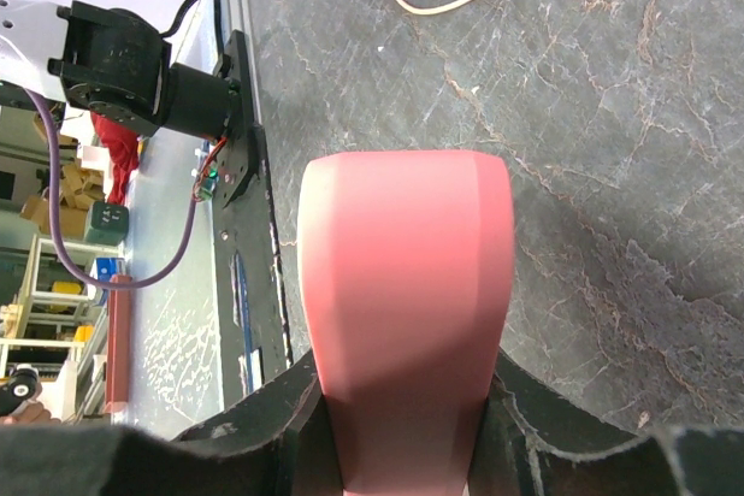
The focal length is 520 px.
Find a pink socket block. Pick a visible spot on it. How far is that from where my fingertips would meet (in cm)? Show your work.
Where the fingertips would meet: pixel (407, 332), depth ~ 15.0 cm
Pink socket block: pixel (406, 218), depth ~ 7.0 cm
Forward = object depth - fingertip depth = 7.0 - 15.0 = -8.0 cm
Right of the fingertips ~ 0.1 cm
Down from the fingertips ~ -2.4 cm
Total distance = sqrt(forward**2 + right**2 + down**2) = sqrt((-8.0)**2 + 0.1**2 + (-2.4)**2) = 8.4 cm
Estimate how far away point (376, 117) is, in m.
0.322
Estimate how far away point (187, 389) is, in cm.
52.6
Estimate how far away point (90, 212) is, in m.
0.875
